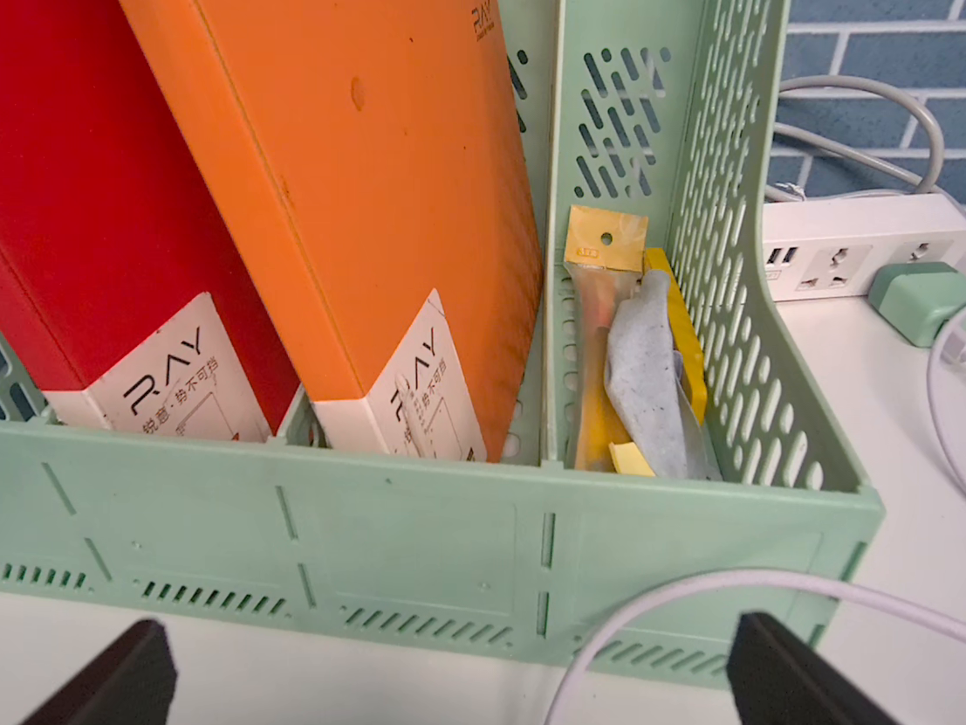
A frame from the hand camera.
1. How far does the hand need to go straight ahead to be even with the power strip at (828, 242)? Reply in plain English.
The axial distance from the jaws to the power strip at (828, 242) is 252 millimetres.
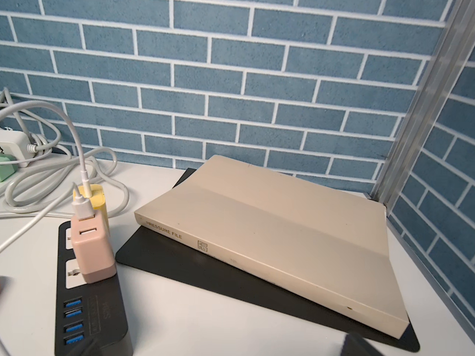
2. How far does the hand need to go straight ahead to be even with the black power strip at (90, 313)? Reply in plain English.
The axial distance from the jaws to the black power strip at (90, 313) is 75 millimetres.
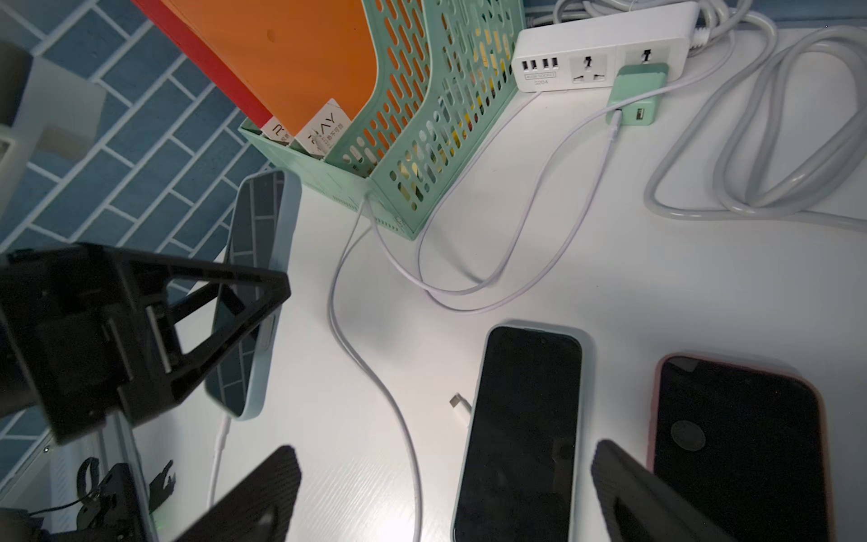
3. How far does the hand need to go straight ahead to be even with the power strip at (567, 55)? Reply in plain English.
The axial distance from the jaws to the power strip at (567, 55) is 304 millimetres.
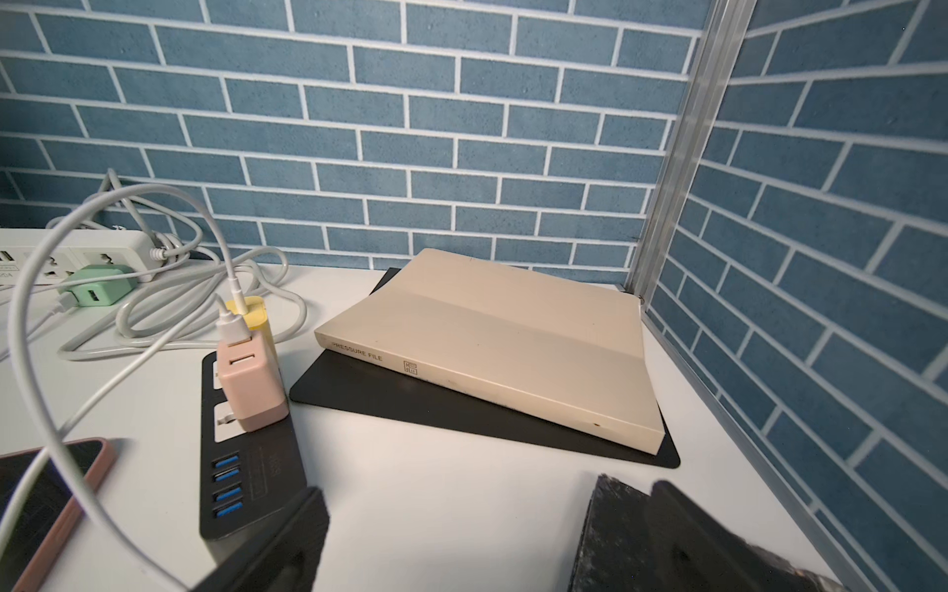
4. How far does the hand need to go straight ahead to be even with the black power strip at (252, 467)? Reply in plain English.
The axial distance from the jaws to the black power strip at (252, 467) is 70 millimetres.
